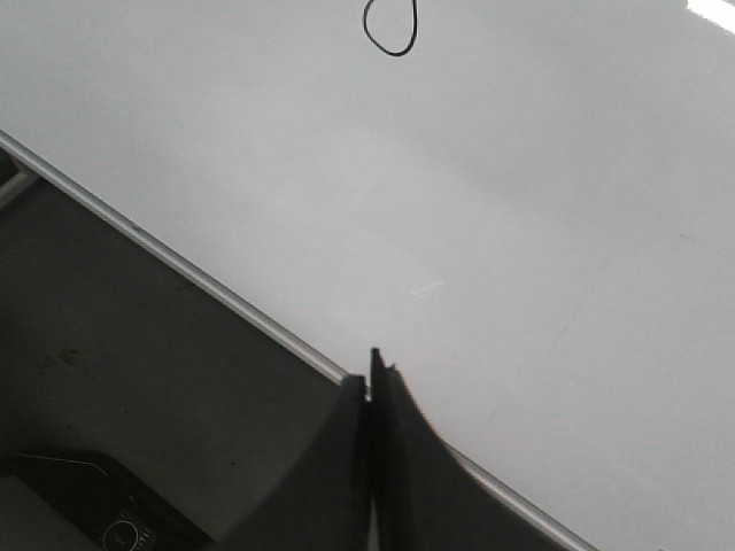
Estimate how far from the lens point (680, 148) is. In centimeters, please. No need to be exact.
32 centimeters

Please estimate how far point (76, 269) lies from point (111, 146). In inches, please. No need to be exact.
34 inches

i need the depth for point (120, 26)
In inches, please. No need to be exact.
18 inches

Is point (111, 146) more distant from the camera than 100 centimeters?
No

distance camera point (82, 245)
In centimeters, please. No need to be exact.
127 centimeters

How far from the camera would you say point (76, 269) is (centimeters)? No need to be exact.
124 centimeters

